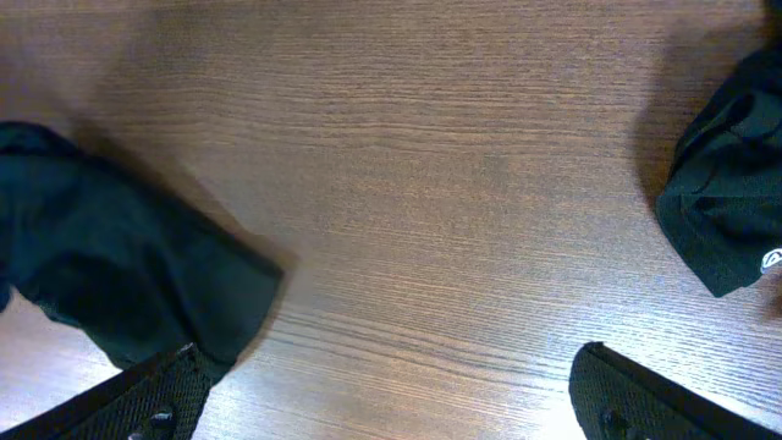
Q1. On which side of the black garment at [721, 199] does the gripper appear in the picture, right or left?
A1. left

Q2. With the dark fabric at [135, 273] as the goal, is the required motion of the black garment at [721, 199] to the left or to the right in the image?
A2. left

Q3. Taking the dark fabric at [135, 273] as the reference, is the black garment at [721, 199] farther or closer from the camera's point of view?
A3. closer

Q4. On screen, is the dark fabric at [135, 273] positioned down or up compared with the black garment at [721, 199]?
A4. down

